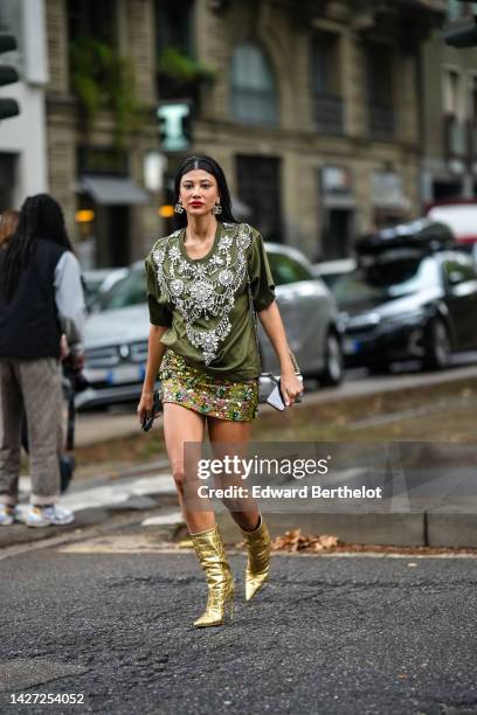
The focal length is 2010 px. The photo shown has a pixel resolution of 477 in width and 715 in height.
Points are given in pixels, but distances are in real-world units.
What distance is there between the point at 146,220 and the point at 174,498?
27.9 meters

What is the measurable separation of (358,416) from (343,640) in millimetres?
11656

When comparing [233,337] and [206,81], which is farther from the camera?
[206,81]

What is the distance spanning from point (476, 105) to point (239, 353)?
53.5 metres

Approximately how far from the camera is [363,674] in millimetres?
6415

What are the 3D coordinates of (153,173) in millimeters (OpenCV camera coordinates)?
(-1647, -3578, 38965)

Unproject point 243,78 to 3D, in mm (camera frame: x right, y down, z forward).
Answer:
(116, -6174, 44399)

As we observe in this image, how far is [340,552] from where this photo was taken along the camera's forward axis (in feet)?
31.9

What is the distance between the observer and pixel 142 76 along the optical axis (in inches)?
1554

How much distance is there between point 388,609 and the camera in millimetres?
7759

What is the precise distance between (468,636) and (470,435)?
7877 millimetres

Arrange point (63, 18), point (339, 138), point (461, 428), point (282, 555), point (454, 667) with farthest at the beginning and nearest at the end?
point (339, 138) > point (63, 18) > point (461, 428) > point (282, 555) > point (454, 667)

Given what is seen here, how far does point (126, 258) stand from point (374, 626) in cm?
3334

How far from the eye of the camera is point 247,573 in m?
7.78

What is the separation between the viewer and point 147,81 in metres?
39.6

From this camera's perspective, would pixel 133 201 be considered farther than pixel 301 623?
Yes

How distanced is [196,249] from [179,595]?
174 centimetres

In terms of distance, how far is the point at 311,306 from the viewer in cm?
2298

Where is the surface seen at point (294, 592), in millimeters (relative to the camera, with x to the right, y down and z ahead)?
(231, 978, 8322)

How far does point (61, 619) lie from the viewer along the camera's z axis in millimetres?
7844

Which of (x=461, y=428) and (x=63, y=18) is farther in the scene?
(x=63, y=18)

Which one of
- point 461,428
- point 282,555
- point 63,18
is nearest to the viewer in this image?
point 282,555

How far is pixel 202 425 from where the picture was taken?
24.1 feet
